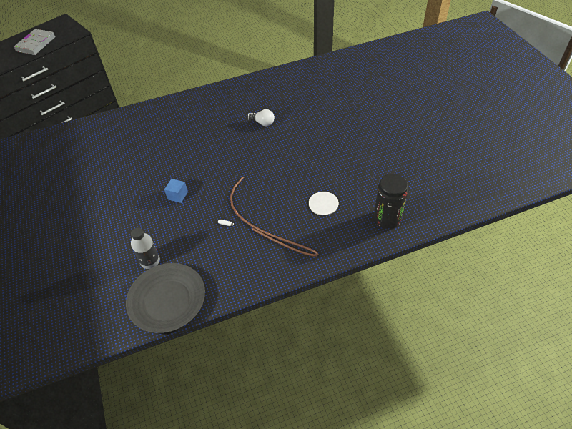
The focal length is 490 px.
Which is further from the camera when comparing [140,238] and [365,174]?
[365,174]

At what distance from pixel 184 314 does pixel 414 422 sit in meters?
1.183

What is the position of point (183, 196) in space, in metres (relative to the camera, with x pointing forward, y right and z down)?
(1.455, -0.303, -0.054)

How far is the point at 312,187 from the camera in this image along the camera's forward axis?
1.469 metres

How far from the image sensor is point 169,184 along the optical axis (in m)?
1.440

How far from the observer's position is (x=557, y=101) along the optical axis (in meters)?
1.665

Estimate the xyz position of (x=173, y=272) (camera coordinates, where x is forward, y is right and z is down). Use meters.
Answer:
(1.286, -0.294, 0.152)

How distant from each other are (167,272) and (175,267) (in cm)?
2.3

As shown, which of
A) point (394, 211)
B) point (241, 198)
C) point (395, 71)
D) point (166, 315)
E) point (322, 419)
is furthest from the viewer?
point (322, 419)

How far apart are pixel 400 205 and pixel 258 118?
0.589m

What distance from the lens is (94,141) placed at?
163.4 cm

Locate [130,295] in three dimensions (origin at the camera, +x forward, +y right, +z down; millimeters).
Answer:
(1239, -391, 204)

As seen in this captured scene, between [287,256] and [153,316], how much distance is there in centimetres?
37.3

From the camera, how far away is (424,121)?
5.346 feet

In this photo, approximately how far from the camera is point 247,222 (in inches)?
54.73

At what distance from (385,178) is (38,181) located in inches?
41.60

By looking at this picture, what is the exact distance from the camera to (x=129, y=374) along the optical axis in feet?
6.881

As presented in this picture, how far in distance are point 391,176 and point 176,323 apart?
65.9 centimetres

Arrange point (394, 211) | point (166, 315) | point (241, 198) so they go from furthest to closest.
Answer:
1. point (241, 198)
2. point (394, 211)
3. point (166, 315)

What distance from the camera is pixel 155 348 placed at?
2.165m

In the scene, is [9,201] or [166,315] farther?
[9,201]

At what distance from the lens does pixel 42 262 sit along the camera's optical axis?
1339mm
